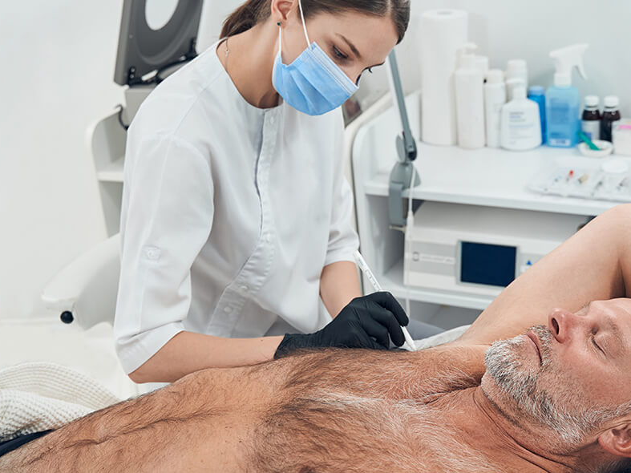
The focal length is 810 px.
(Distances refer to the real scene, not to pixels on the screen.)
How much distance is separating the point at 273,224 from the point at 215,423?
17.5 inches

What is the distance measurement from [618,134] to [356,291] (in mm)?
844

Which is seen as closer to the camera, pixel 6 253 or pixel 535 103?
pixel 535 103

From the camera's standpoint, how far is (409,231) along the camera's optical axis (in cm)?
192

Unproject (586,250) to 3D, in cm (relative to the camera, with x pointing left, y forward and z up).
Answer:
(-45, 131, -2)

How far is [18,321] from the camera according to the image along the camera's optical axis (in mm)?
3001

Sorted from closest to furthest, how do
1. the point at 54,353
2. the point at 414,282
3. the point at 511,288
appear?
the point at 511,288 → the point at 414,282 → the point at 54,353

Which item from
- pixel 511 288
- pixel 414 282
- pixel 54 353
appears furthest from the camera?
pixel 54 353

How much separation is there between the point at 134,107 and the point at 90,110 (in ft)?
2.22

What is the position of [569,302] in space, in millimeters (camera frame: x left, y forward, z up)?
(-414, 1294, -108)

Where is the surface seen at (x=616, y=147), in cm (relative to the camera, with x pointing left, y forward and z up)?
(-74, 195, 22)

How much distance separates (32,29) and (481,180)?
1.53 metres

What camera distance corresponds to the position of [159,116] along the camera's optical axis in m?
1.27

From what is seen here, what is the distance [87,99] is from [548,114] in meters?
1.46

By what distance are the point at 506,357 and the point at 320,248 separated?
520 millimetres

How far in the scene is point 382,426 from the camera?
1031 mm

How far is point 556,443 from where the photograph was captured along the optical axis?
1.03 m

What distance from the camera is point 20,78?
2.62 meters

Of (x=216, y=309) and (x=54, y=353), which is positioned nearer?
(x=216, y=309)

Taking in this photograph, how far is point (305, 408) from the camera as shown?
3.45 ft

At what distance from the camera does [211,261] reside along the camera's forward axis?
142cm

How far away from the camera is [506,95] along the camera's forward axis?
2.06m

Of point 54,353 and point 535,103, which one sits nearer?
point 535,103
